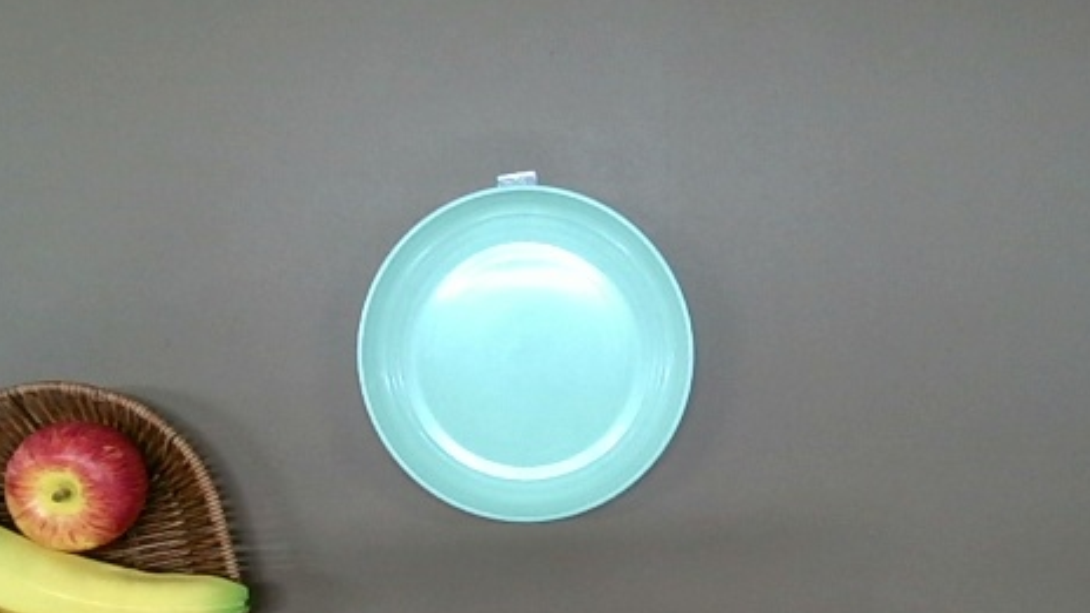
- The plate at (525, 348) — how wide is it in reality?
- The plate at (525, 348): about 196 millimetres.
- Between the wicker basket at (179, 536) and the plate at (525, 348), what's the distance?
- approx 242 millimetres
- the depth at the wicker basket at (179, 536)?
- It's about 561 millimetres away.
